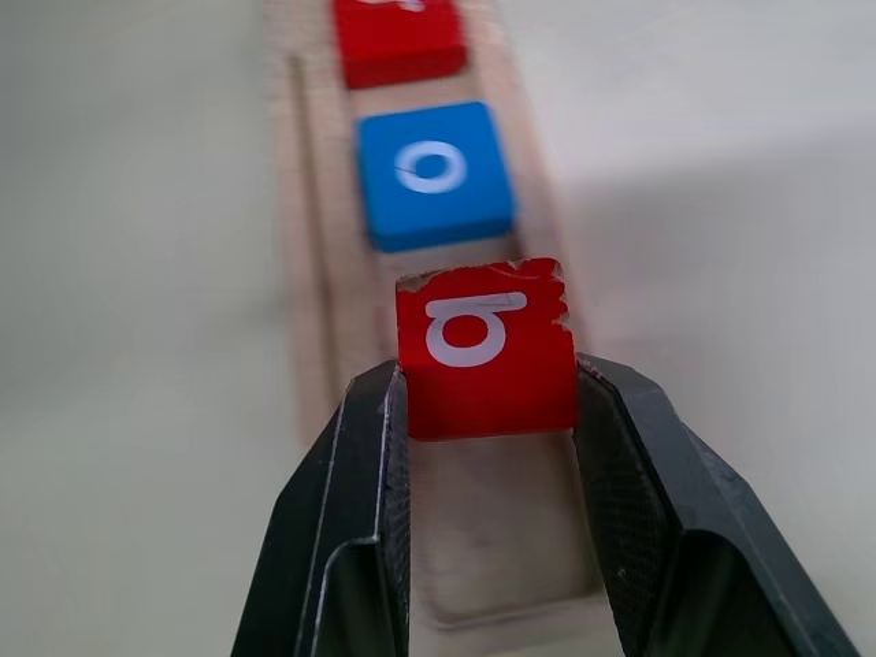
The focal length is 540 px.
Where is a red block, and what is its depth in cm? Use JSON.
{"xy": [485, 338], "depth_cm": 9.5}
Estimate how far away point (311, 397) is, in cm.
11.3
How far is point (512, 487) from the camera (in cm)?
10.6
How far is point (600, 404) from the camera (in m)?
0.080
